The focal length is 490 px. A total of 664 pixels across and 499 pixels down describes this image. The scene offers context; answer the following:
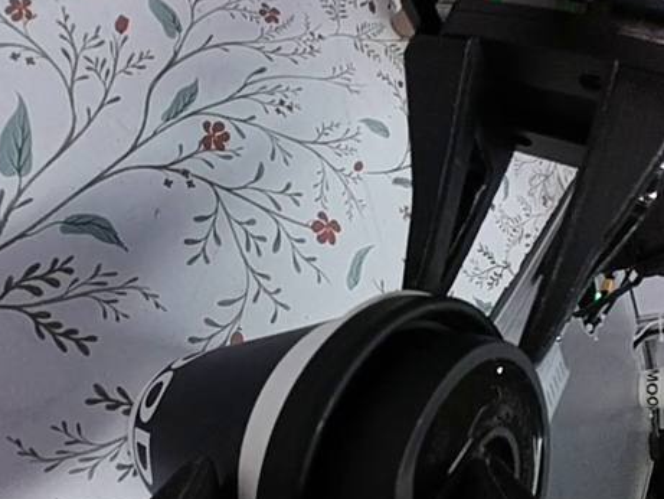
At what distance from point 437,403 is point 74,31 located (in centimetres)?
19.1

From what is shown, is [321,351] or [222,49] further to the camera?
[222,49]

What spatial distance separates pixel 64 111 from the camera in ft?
0.538

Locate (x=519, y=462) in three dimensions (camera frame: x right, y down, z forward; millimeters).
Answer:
(43, 50, 101)

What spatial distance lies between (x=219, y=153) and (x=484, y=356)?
0.516ft

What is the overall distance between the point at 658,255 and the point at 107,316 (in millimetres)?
452

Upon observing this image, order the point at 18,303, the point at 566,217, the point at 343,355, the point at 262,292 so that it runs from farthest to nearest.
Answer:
1. the point at 262,292
2. the point at 18,303
3. the point at 566,217
4. the point at 343,355

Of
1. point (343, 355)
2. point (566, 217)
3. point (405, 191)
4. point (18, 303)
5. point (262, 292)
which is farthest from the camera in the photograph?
point (405, 191)

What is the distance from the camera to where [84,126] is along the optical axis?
169 millimetres

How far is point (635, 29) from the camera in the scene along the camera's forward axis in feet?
0.325

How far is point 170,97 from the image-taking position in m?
0.199

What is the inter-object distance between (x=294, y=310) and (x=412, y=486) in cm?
15.3

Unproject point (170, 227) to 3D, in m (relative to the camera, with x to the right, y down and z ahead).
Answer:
(-0.065, -0.009, 0.190)

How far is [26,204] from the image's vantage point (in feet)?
0.494

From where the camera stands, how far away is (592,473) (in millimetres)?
463

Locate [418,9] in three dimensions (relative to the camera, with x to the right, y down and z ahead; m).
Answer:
(0.026, -0.074, 0.137)

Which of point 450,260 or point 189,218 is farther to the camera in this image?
point 189,218

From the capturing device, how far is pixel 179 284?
0.189 metres

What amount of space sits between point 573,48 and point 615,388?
59.0 cm

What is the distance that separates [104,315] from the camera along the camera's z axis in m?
0.165

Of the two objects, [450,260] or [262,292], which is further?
[262,292]

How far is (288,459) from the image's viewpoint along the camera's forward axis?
0.251 feet

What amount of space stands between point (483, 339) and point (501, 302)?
29.0 cm
